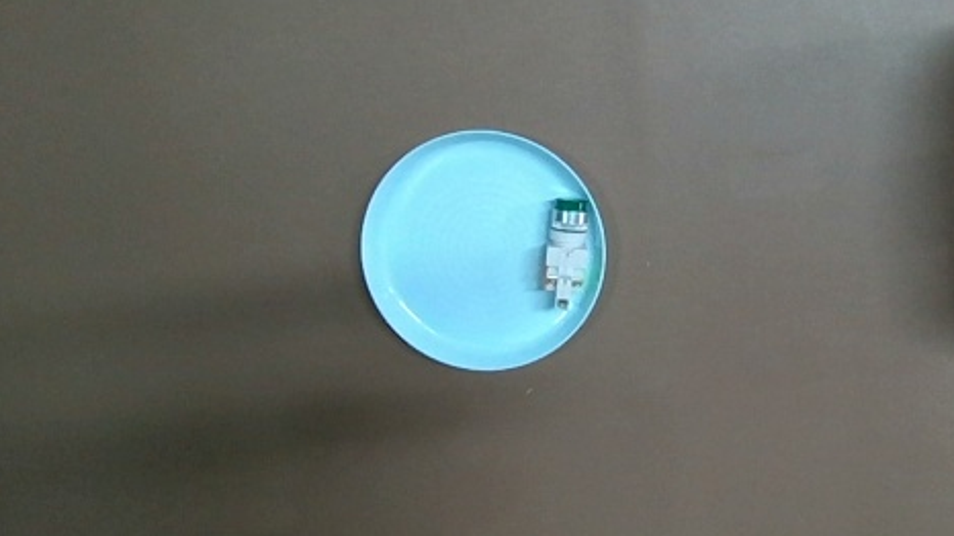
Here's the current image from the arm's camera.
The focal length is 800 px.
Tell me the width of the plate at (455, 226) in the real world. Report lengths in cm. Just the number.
18.6
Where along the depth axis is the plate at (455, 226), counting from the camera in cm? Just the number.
60.9
